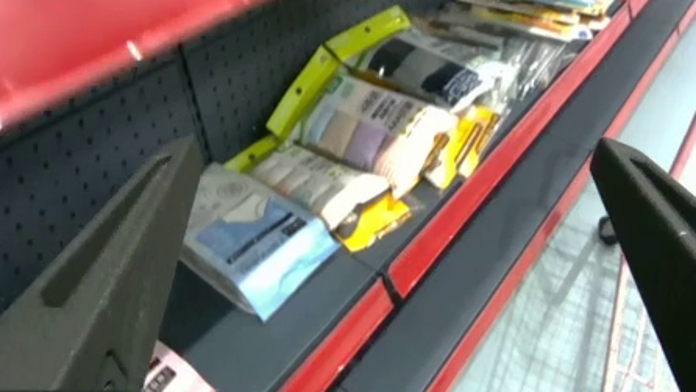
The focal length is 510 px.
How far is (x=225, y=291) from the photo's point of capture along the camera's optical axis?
555 mm

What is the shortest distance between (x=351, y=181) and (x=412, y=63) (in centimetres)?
20.8

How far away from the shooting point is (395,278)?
0.592m

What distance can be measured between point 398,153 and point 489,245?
0.519 metres

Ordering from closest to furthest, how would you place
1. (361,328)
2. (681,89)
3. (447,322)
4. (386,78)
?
1. (361,328)
2. (386,78)
3. (447,322)
4. (681,89)

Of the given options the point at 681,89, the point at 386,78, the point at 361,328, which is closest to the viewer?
the point at 361,328

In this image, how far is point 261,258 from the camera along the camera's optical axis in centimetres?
53.9

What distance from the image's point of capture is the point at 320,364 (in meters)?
0.529

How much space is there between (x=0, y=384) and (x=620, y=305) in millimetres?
1111

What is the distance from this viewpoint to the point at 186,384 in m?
0.466

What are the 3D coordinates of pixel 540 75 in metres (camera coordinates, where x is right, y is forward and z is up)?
(0.314, 0.829, 0.197)

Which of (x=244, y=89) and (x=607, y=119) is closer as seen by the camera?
(x=244, y=89)

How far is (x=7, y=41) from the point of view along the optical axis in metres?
0.163

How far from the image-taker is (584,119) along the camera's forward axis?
1360 millimetres

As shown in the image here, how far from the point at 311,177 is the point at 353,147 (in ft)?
0.248

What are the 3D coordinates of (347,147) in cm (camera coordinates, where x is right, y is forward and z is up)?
(-0.2, 67.7, 6.3)

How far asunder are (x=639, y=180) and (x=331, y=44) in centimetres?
69.2

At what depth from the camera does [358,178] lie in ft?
2.043

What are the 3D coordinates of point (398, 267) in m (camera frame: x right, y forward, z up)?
(0.057, 0.595, -0.082)

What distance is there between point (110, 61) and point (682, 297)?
0.185 metres

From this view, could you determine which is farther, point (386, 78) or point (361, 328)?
point (386, 78)

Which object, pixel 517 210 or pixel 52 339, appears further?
pixel 517 210

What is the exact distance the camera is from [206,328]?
1.756 ft
